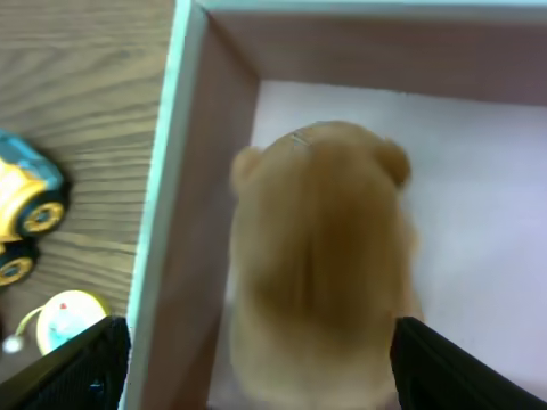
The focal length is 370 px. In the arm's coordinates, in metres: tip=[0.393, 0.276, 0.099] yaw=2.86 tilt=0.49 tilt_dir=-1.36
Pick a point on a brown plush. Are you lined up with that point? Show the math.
Brown plush: at (324, 237)
Spot straight below the gripper: (275, 308)
Offset right in the picture ≈ 0.016 m
Offset up in the picture ≈ 0.024 m
Picture right, in the arm's axes = (cos(yaw), sin(yaw)) = (cos(2.86), sin(2.86)) = (-0.961, 0.278)
Picture up, in the arm's axes = (-sin(yaw), cos(yaw)) = (-0.278, -0.961)
Move = offset right × picture right + offset up × picture up = 0.016 × (-0.961, 0.278) + 0.024 × (-0.278, -0.961) = (-0.022, -0.019) m
Target = tip + move = (0.393, 0.276) + (-0.022, -0.019) = (0.371, 0.257) m
Length of the move = √((-0.022)² + (-0.019)²) = 0.029 m
Lined up (within 0.02 m)? 0.029 ≥ 0.02, so no
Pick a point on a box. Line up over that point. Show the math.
Box: at (483, 83)
Spot straight below the gripper: (275, 308)
Offset right in the picture ≈ 0.078 m
Offset up in the picture ≈ 0.086 m
Picture right, in the arm's axes = (cos(yaw), sin(yaw)) = (cos(2.86), sin(2.86)) = (-0.961, 0.278)
Picture up, in the arm's axes = (-sin(yaw), cos(yaw)) = (-0.278, -0.961)
Move = offset right × picture right + offset up × picture up = 0.078 × (-0.961, 0.278) + 0.086 × (-0.278, -0.961) = (-0.099, -0.061) m
Target = tip + move = (0.393, 0.276) + (-0.099, -0.061) = (0.294, 0.215) m
Length of the move = √((-0.099)² + (-0.061)²) = 0.116 m
Lined up before the move (within 0.02 m)? 0.116 ≥ 0.02, so no
